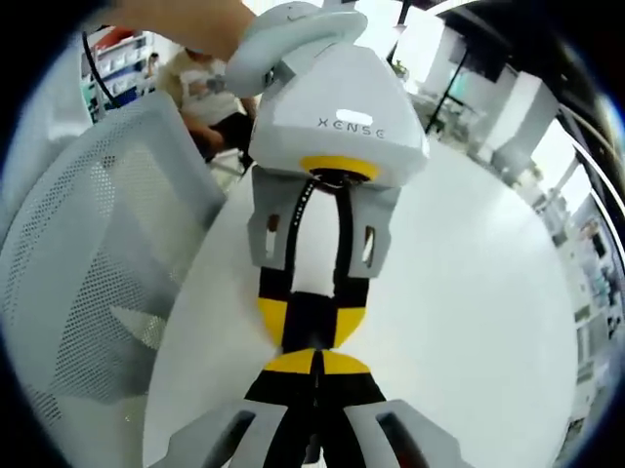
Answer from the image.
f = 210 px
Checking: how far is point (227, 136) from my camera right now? 84.3cm.
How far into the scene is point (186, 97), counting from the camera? 62.3cm.
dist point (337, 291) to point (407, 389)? 12.7cm.
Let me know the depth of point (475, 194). 36.9cm.
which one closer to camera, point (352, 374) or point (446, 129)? Point (352, 374).
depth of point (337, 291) 13.9cm.
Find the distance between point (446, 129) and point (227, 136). 197.5cm.
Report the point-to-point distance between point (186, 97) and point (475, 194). 116.8cm.
